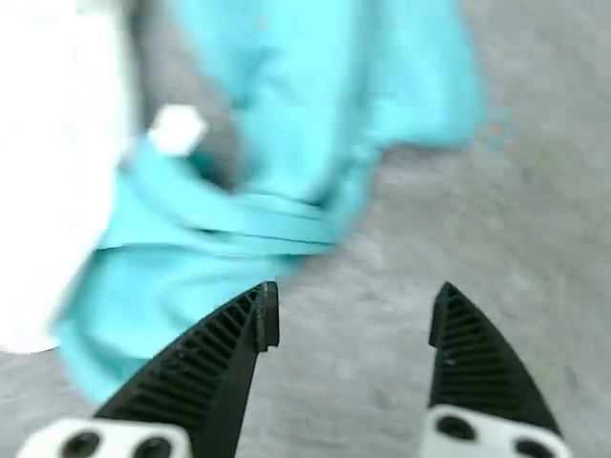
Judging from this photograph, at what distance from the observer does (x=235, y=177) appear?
194 millimetres

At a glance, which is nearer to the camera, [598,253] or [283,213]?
[283,213]

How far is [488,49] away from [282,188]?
0.107 meters

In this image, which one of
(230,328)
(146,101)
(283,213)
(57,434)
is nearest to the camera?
(57,434)

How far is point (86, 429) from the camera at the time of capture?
0.073 m

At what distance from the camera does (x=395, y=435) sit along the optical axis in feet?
0.741

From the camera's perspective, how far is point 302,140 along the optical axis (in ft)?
0.533

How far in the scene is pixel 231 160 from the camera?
0.193 m

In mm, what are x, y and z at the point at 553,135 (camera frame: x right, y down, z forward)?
(116, -39, 196)

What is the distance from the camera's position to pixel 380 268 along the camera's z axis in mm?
207

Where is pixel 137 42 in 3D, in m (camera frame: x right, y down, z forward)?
(-0.066, -0.076, 0.183)

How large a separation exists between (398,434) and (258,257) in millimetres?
134

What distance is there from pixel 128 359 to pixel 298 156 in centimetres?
11.6

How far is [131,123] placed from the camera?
186 millimetres

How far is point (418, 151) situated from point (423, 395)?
0.123 m

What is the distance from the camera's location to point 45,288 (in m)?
0.201

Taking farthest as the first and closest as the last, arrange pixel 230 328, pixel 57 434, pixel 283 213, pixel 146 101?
pixel 146 101
pixel 283 213
pixel 230 328
pixel 57 434

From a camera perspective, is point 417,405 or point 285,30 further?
point 417,405

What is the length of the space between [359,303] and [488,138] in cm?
9.6

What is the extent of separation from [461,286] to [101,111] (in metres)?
0.185

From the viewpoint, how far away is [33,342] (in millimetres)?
211

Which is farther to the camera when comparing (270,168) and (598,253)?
(598,253)

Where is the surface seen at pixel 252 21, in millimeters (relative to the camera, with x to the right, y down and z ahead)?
(-17, -80, 173)
